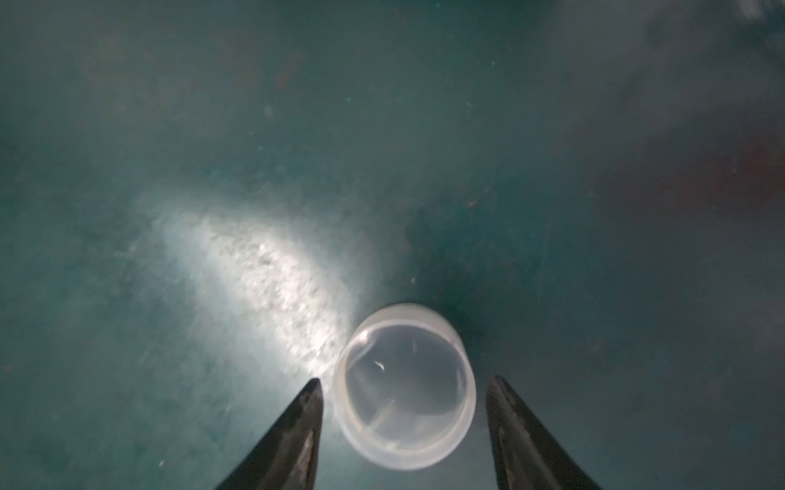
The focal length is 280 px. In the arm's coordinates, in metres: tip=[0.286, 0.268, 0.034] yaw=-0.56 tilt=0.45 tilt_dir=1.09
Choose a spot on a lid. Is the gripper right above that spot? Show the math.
Lid: at (408, 415)
Spot straight below the gripper: (405, 368)
Error right in the image ~ 0.001 m
Error up in the image ~ -0.018 m
Image right, in the arm's axes = (cos(yaw), sin(yaw)) = (cos(-0.56), sin(-0.56)) = (0.847, -0.531)
Image up, in the arm's axes = (-sin(yaw), cos(yaw)) = (0.531, 0.847)
Move = error right * image right + error up * image up = 0.001 * (0.847, -0.531) + (-0.018) * (0.531, 0.847) = (-0.009, -0.016) m
Target = tip + move = (0.286, 0.268) + (-0.009, -0.016) = (0.277, 0.252) m
Distance to move = sqrt((-0.009)**2 + (-0.016)**2) = 0.018 m
Lined up (within 0.02 m)? 0.018 < 0.02, so yes
